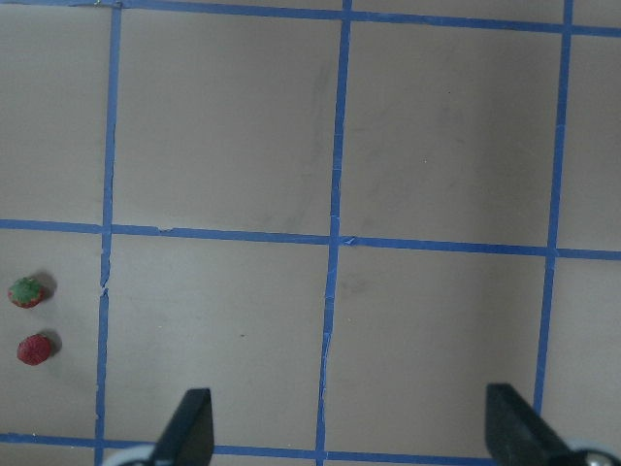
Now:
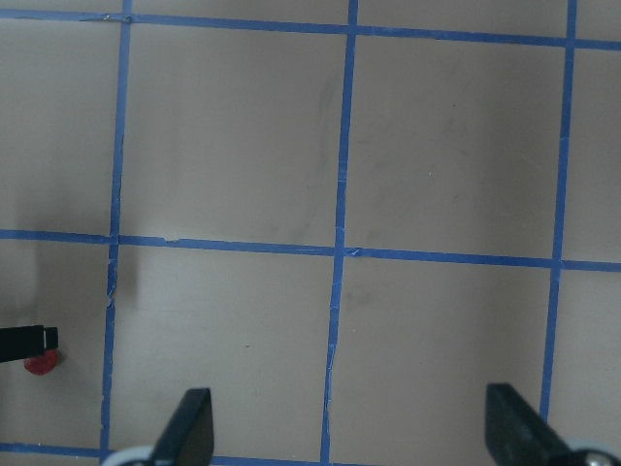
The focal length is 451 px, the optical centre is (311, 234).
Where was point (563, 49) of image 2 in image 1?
[559, 35]
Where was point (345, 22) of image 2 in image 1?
[340, 8]
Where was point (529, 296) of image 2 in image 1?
[524, 284]
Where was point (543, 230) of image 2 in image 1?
[539, 218]
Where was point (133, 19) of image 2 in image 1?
[124, 5]
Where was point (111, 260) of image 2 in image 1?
[104, 249]
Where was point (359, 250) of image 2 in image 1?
[354, 239]
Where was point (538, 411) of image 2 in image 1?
[533, 401]
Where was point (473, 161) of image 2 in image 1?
[469, 149]
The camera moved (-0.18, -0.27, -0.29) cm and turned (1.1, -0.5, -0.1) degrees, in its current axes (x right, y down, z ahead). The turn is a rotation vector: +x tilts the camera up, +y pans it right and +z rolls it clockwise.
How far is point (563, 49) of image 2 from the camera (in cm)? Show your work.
In image 1: (559, 35)
Lens distortion: small
Without the rotation = (559, 35) rotated by (-1.1, 0.5, 0.1) degrees = (562, 45)
Shift in y = 45 - 49 = -4 px, too small to triangulate
Estimated depth ≈ 48.5 cm
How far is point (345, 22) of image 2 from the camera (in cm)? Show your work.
In image 1: (340, 8)
Lens distortion: small
Without the rotation = (340, 8) rotated by (-1.1, 0.5, 0.1) degrees = (344, 19)
Shift in y = 19 - 22 = -3 px, too small to triangulate
Estimated depth ≈ 48.5 cm
